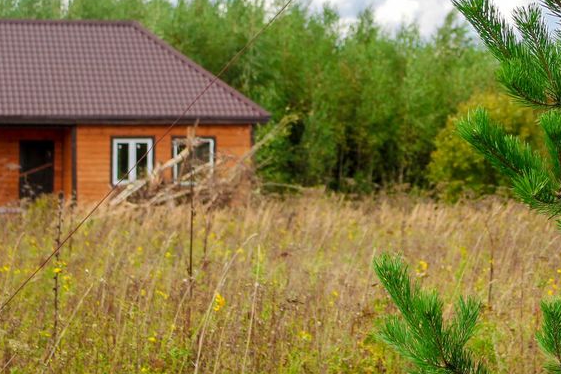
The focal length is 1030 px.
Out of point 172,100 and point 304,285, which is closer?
point 304,285

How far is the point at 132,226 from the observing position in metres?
9.30

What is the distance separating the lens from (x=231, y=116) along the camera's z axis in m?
23.1

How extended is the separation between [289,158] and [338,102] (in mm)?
2509

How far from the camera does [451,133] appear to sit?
23.2m

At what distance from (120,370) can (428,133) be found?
23602 millimetres

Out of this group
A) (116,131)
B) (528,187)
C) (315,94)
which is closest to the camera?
(528,187)

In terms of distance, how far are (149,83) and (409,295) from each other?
2184 centimetres

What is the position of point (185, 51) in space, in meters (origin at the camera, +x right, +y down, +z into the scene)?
(-2.79, -4.00, 30.43)

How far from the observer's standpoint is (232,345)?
532 cm

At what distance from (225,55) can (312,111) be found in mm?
4533

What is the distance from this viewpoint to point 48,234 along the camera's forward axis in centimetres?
928

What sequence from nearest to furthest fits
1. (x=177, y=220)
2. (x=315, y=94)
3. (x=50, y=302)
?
(x=50, y=302) → (x=177, y=220) → (x=315, y=94)

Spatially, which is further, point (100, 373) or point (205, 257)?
point (205, 257)

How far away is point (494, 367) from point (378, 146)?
2388 centimetres

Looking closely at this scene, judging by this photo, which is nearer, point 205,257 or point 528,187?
point 528,187

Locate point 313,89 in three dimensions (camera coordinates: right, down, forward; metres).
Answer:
(0.93, -2.74, 28.81)

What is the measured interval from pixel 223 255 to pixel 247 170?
948 centimetres

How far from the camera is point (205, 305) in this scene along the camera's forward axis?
6.00m

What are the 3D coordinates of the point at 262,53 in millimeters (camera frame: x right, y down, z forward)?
(-502, -3726, 28630)

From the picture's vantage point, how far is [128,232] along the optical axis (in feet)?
28.9

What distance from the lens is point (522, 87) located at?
2255mm

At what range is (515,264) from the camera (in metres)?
8.38
